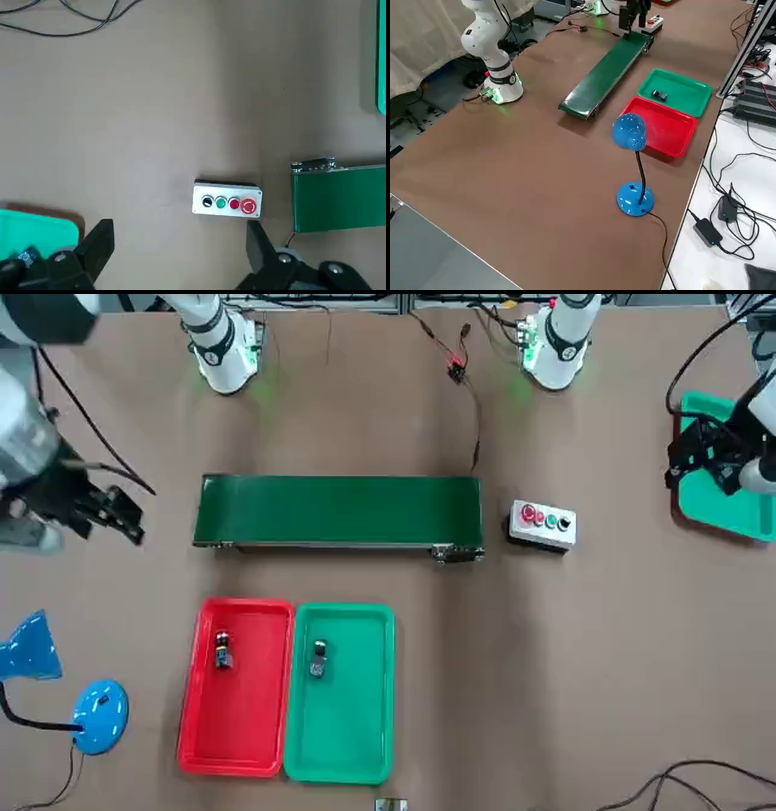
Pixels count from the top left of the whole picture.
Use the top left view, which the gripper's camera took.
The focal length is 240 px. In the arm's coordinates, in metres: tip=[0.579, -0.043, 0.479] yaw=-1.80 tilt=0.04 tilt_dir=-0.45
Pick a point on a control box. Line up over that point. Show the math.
Control box: pixel (227, 205)
Where the gripper would land: (192, 151)
Offset right in the image ≈ 0.087 m
Offset up in the image ≈ -0.126 m
Image right, in the arm's axes = (cos(yaw), sin(yaw)) = (cos(-1.80), sin(-1.80)) = (-0.227, -0.974)
Image up, in the arm's axes = (-sin(yaw), cos(yaw)) = (0.974, -0.227)
Move = offset right · image right + offset up · image up = 0.087 · (-0.227, -0.974) + (-0.126) · (0.974, -0.227) = (-0.142, -0.056) m
Goal = tip + move = (0.579, -0.043) + (-0.142, -0.056) = (0.437, -0.099) m
Distance to move = √((-0.142)² + (-0.056)²) = 0.153 m
Lined up before the move (within 0.02 m)? 0.153 ≥ 0.02, so no
